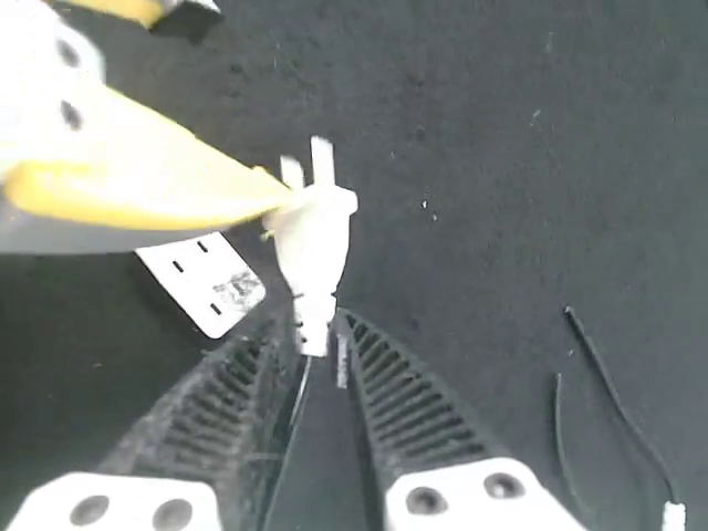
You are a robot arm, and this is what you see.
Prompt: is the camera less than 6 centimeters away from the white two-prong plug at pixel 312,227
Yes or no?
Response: no

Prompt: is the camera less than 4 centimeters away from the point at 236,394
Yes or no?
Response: no

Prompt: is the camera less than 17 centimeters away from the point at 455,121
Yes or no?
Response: no

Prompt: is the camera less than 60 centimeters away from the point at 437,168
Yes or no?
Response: yes

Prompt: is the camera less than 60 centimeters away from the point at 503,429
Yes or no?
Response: yes

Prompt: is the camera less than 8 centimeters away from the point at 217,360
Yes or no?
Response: no

